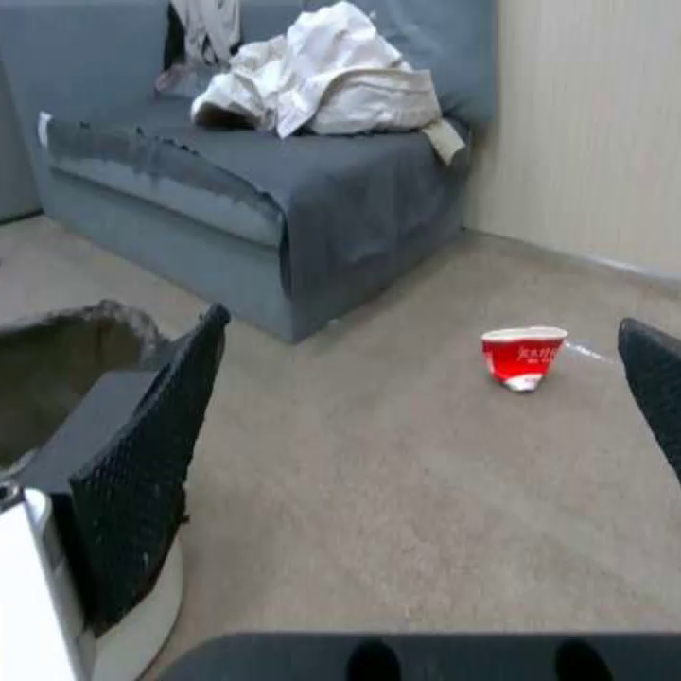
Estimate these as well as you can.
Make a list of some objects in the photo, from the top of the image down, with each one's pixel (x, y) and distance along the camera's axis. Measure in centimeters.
- blue-gray cushion: [454, 40], 122.1 cm
- white crumpled clothing: [332, 72], 108.3 cm
- red paper cup: [519, 358], 86.1 cm

